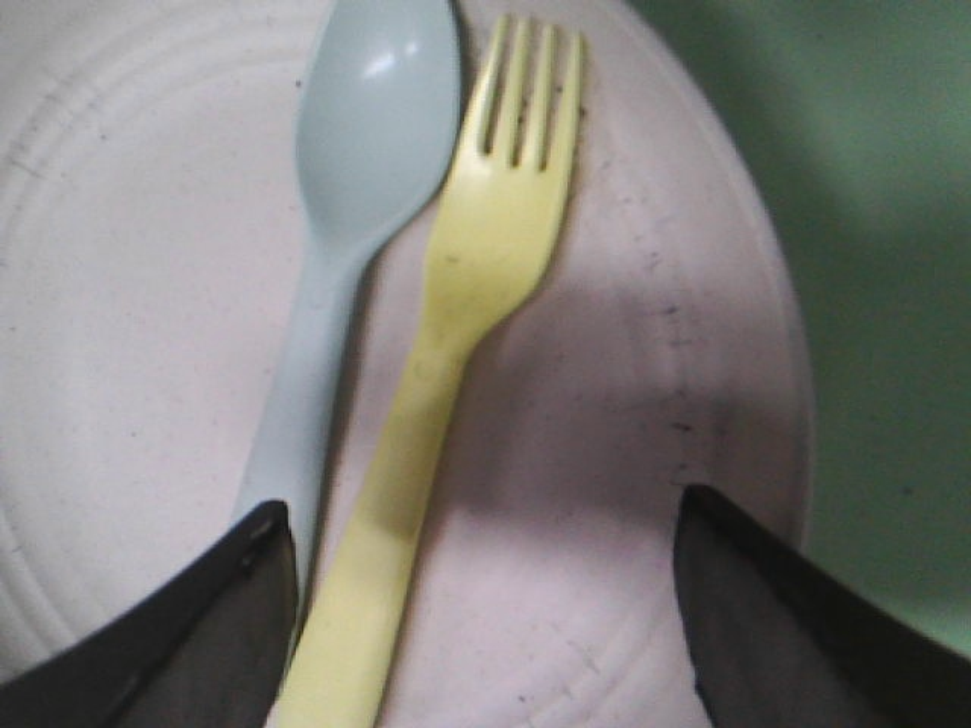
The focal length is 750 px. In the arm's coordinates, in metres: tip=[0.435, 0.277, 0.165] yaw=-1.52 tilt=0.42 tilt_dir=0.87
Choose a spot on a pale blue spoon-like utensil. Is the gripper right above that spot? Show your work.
Pale blue spoon-like utensil: at (380, 112)
Spot straight below the gripper: (547, 497)
Error right in the image ≈ -0.027 m
Error up in the image ≈ 0.073 m
Image right, in the arm's axes = (cos(yaw), sin(yaw)) = (cos(-1.52), sin(-1.52)) = (0.051, -0.999)
Image up, in the arm's axes = (-sin(yaw), cos(yaw)) = (0.999, 0.051)
Move = error right · image right + error up · image up = -0.027 · (0.051, -0.999) + 0.073 · (0.999, 0.051) = (0.072, 0.031) m
Target = tip + move = (0.435, 0.277) + (0.072, 0.031) = (0.507, 0.308) m
Length of the move = √(0.072² + 0.031²) = 0.078 m
Lined up (within 0.02 m)? 0.078 ≥ 0.02, so no
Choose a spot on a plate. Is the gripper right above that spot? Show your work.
Plate: at (648, 375)
Spot straight below the gripper: (547, 497)
Error right in the image ≈ 0.020 m
Error up in the image ≈ 0.024 m
Image right, in the arm's axes = (cos(yaw), sin(yaw)) = (cos(-1.52), sin(-1.52)) = (0.051, -0.999)
Image up, in the arm's axes = (-sin(yaw), cos(yaw)) = (0.999, 0.051)
Move = error right · image right + error up · image up = 0.020 · (0.051, -0.999) + 0.024 · (0.999, 0.051) = (0.025, -0.019) m
Target = tip + move = (0.435, 0.277) + (0.025, -0.019) = (0.460, 0.258) m
Length of the move = √(0.025² + (-0.019)²) = 0.031 m
Lined up (within 0.02 m)? 0.031 ≥ 0.02, so no
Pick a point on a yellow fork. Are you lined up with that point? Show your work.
Yellow fork: at (504, 196)
Spot straight below the gripper: (547, 497)
Error right in the image ≈ -0.004 m
Error up in the image ≈ 0.057 m
Image right, in the arm's axes = (cos(yaw), sin(yaw)) = (cos(-1.52), sin(-1.52)) = (0.051, -0.999)
Image up, in the arm's axes = (-sin(yaw), cos(yaw)) = (0.999, 0.051)
Move = error right · image right + error up · image up = -0.004 · (0.051, -0.999) + 0.057 · (0.999, 0.051) = (0.057, 0.007) m
Target = tip + move = (0.435, 0.277) + (0.057, 0.007) = (0.492, 0.284) m
Length of the move = √(0.057² + 0.007²) = 0.057 m
Lined up (within 0.02 m)? 0.057 ≥ 0.02, so no
